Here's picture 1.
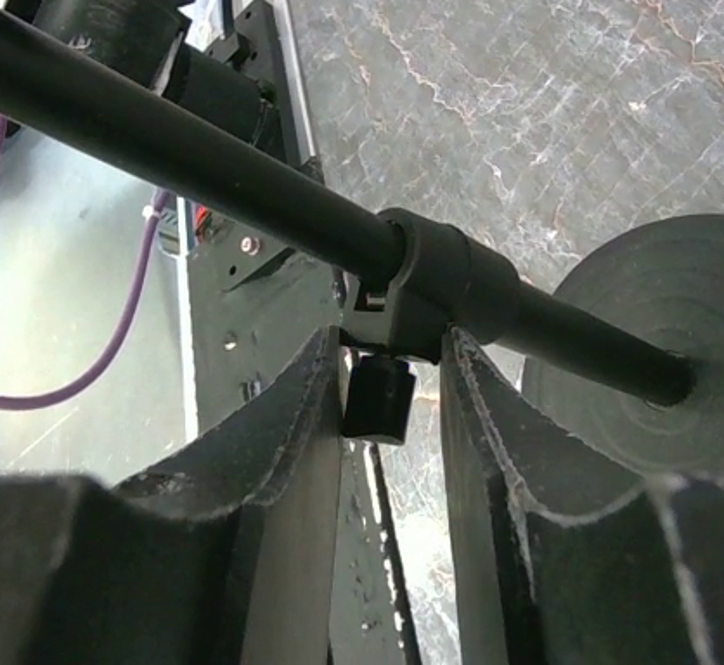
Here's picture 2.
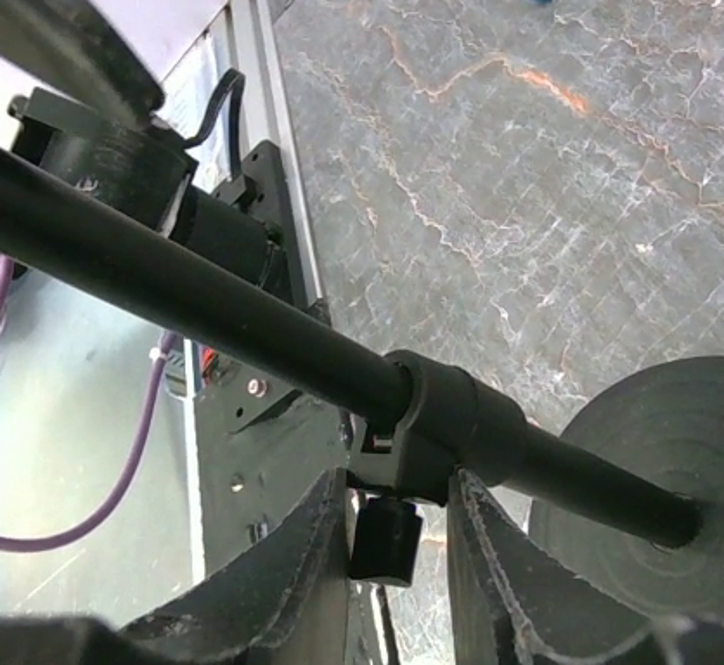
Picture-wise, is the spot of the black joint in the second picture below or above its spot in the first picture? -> Below.
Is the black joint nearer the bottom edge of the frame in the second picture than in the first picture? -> Yes.
